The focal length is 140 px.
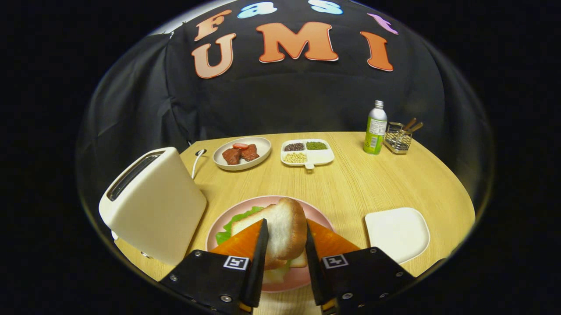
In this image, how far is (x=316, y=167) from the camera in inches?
16.21

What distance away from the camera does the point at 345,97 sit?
1.957 feet

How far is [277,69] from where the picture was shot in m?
0.549

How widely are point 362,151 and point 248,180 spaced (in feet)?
1.354

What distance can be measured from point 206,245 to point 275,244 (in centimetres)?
14.6

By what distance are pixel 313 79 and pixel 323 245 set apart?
72.1 cm

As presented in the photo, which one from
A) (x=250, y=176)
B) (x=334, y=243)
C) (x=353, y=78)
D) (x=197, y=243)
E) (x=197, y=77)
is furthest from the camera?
(x=197, y=77)

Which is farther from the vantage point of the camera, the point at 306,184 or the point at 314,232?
the point at 306,184

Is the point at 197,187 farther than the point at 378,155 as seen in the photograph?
No

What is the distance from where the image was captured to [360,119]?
2.135ft

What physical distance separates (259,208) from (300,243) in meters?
0.179

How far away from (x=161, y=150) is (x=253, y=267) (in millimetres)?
288

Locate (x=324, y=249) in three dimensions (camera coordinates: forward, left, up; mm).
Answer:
(82, -28, -70)

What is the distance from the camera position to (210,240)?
0.179 meters

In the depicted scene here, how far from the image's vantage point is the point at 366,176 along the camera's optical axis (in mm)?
349

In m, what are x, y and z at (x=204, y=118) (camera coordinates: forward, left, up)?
(0.800, 0.532, 0.343)

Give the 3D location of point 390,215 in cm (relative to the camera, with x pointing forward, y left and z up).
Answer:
(21.3, -21.5, -12.1)

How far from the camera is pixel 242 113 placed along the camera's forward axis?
2.406 feet

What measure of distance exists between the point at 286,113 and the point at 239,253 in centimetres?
72.3

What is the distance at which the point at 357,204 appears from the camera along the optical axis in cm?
27.0

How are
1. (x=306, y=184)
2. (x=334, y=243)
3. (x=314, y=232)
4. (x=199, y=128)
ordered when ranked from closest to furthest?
1. (x=334, y=243)
2. (x=314, y=232)
3. (x=306, y=184)
4. (x=199, y=128)

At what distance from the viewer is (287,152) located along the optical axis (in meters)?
0.472

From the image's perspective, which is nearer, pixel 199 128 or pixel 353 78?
pixel 353 78
